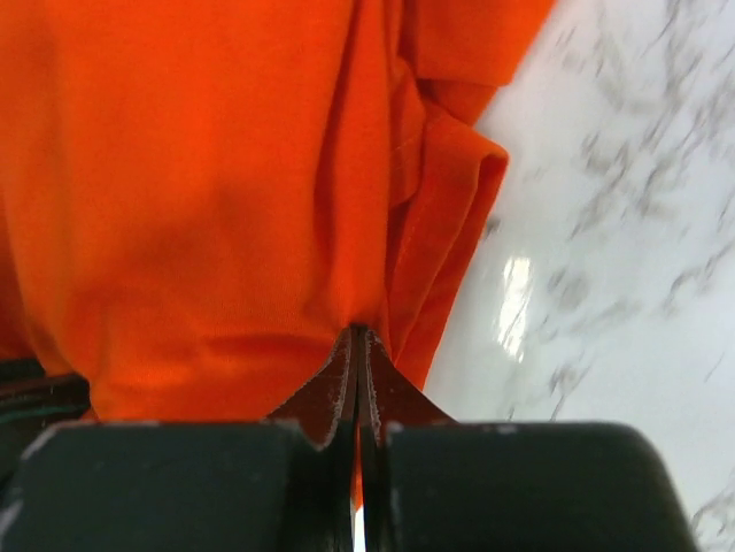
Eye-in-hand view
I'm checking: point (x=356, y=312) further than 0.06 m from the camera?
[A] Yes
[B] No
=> A
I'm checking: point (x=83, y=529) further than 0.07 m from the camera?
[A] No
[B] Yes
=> A
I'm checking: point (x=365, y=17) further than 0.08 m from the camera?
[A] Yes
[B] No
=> A
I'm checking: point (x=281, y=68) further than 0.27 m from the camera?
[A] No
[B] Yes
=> A
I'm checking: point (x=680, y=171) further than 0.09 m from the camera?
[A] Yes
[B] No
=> A
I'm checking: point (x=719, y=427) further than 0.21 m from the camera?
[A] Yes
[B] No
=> B
